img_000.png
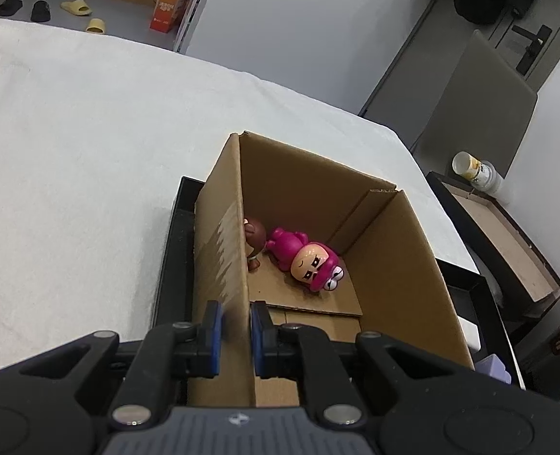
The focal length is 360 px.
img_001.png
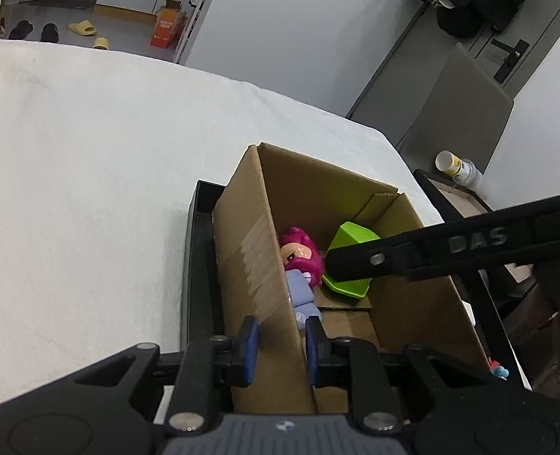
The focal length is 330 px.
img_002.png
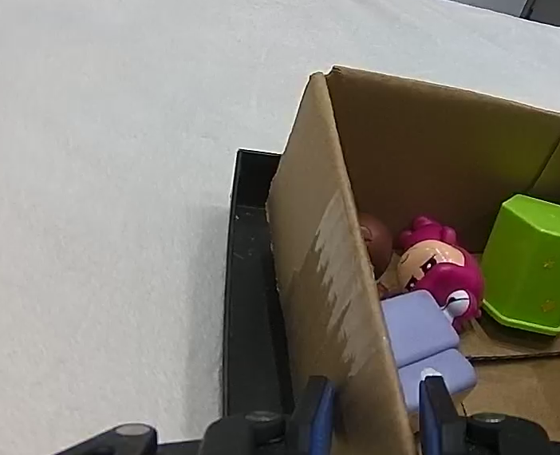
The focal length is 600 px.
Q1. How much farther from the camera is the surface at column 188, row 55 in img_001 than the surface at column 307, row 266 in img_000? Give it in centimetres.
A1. 110 cm

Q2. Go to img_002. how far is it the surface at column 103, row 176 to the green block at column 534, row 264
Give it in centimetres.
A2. 23 cm

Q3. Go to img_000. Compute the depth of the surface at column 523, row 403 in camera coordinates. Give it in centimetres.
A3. 6 cm

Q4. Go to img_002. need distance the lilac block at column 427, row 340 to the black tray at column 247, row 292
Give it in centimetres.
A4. 9 cm

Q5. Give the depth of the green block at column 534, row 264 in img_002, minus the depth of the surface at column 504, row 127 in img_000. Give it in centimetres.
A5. -64 cm

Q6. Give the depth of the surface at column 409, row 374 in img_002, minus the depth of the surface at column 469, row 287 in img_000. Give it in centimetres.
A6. -25 cm

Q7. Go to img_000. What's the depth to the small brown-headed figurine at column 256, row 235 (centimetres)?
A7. 27 cm

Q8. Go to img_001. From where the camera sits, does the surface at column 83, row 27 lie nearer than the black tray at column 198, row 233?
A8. No

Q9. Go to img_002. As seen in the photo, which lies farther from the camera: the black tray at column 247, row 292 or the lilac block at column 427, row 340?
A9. The black tray

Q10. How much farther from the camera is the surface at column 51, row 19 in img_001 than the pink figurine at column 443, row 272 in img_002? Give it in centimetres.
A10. 131 cm

